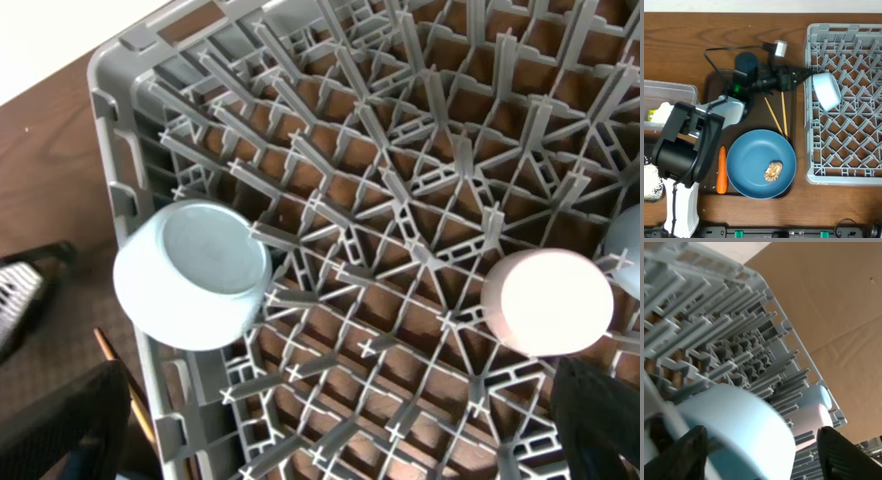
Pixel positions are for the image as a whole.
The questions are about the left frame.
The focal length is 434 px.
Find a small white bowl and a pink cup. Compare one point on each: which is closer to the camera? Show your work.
Small white bowl: pixel (191, 273), depth ≈ 28.8 cm
Pink cup: pixel (548, 301), depth ≈ 23.7 cm
Comparison: 23.7 < 28.8
Closer: pink cup
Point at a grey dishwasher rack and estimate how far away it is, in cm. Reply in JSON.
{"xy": [110, 134], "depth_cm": 37.0}
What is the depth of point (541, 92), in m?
0.35
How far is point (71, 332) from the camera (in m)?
0.46
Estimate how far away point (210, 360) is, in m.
0.37
